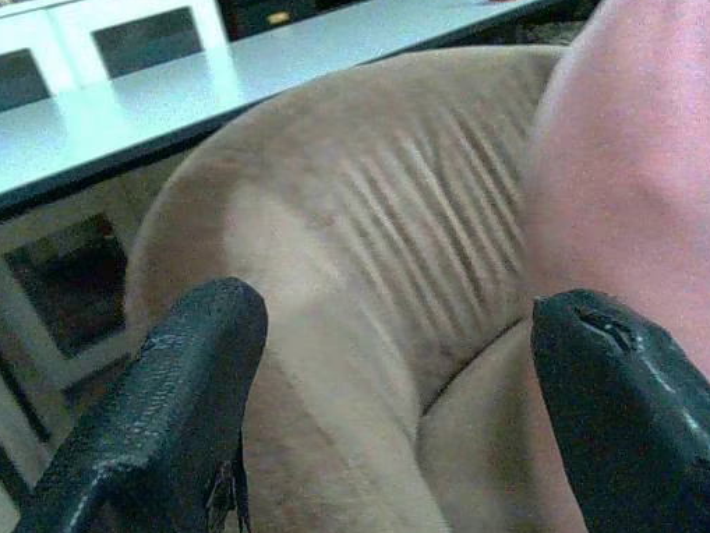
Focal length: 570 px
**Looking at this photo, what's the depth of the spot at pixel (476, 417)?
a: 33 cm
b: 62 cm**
b

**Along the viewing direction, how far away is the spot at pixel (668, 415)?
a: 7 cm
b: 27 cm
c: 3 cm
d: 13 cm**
a

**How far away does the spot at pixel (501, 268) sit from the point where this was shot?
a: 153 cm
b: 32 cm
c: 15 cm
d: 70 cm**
d

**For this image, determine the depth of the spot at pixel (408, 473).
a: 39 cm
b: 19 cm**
a

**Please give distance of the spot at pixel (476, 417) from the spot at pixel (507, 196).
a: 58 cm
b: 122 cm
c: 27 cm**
c

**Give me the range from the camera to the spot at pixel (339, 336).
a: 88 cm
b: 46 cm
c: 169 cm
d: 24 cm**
b

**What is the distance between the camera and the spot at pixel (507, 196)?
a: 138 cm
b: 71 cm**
b

